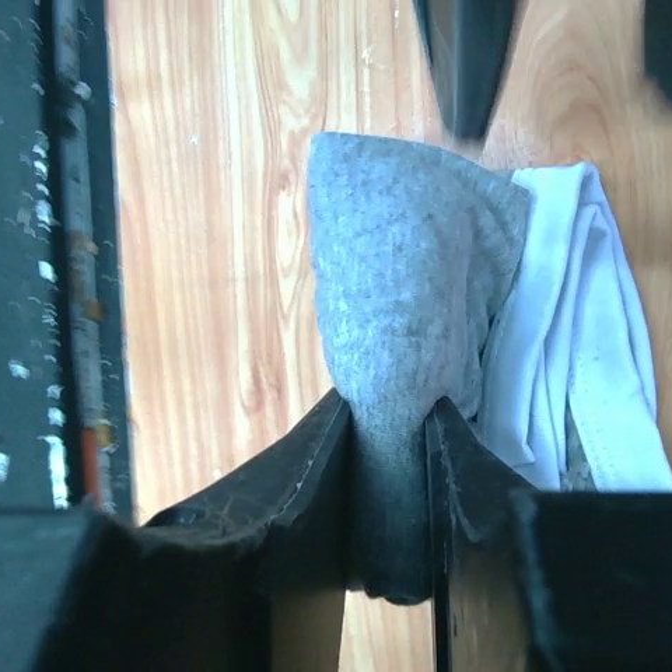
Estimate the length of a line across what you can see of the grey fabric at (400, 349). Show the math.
Physical size ≈ 10.1 cm
Edges: (373, 595), (423, 146)
Size in the image = √((423 − 373)² + (595 − 146)²) = 452 px
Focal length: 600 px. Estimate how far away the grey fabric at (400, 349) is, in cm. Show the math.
Distance from the camera = focal length × physical size ÷ size in the image = 600 × 10.1 ÷ 452 = 13.4 cm
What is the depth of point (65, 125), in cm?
24.6
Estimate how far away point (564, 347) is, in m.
0.15
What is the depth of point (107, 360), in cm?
24.4
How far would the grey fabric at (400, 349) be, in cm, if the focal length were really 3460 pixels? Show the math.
Distance from the camera = focal length × physical size ÷ size in the image = 3460 × 10.1 ÷ 452 = 77.3 cm
